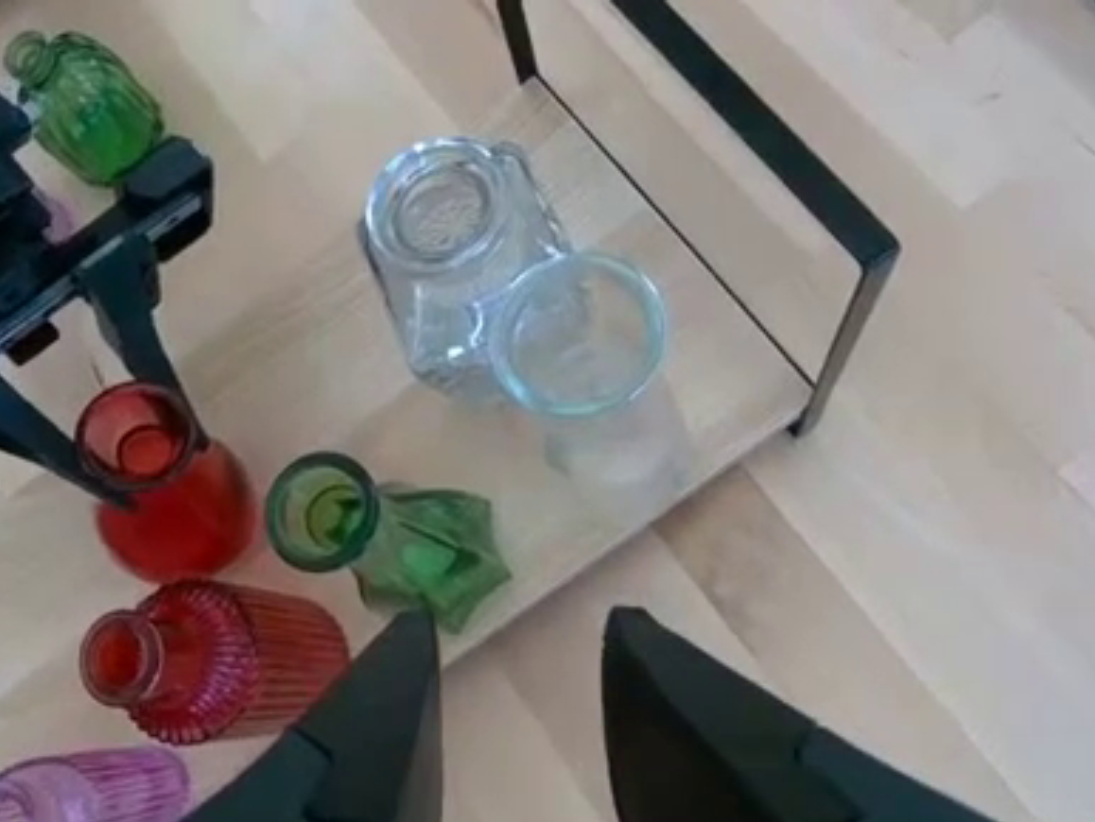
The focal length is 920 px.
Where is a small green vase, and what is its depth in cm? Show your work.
Pixel: (95, 103)
Edge pixels: (34, 138), (120, 60)
Apparent size = √((120 − 34)² + (138 − 60)²) = 116 px
Physical size ≈ 6.4 cm
Distance = focal length × physical size / apparent size = 920 × 6.4 / 116 = 50.8 cm
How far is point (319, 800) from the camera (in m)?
0.064
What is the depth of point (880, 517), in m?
0.383
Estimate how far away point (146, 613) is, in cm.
30.5
